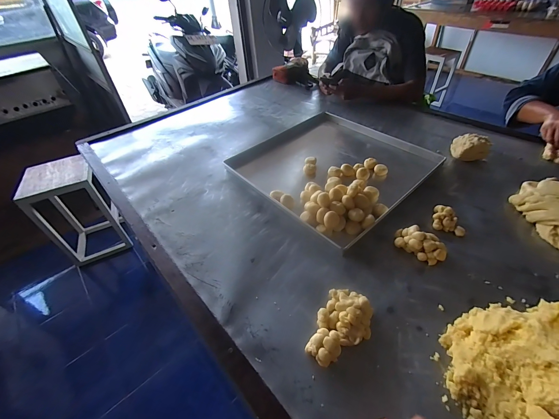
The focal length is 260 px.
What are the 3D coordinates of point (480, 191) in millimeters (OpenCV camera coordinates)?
(562, -51, 730)

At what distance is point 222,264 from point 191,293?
0.097 m

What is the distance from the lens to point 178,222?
72.0 cm

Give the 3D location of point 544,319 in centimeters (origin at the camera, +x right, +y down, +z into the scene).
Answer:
(34.5, 14.3, 34.1)

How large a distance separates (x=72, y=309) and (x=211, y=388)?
0.904 meters

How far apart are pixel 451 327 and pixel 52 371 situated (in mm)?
1634

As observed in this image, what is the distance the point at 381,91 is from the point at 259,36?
106.1 centimetres

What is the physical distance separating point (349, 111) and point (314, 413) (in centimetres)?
110.3

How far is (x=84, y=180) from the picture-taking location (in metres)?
1.216

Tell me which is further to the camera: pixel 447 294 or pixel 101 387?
pixel 101 387

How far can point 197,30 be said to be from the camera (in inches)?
82.21

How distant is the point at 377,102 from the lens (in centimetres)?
121.4

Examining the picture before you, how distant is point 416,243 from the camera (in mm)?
576

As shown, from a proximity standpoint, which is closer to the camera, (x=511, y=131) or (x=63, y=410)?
(x=511, y=131)

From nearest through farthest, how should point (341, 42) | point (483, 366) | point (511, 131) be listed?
point (483, 366)
point (511, 131)
point (341, 42)

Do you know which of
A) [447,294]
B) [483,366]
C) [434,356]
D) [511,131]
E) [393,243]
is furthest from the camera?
[511,131]

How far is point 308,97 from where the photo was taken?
1.309 m

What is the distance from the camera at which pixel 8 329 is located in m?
1.344

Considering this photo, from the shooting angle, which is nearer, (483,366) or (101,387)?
(483,366)

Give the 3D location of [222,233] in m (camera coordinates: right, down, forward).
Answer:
(-0.148, 0.063, 0.677)

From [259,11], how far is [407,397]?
207.5cm

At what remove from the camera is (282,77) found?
1.406m

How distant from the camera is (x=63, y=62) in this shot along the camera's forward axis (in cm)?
204.4
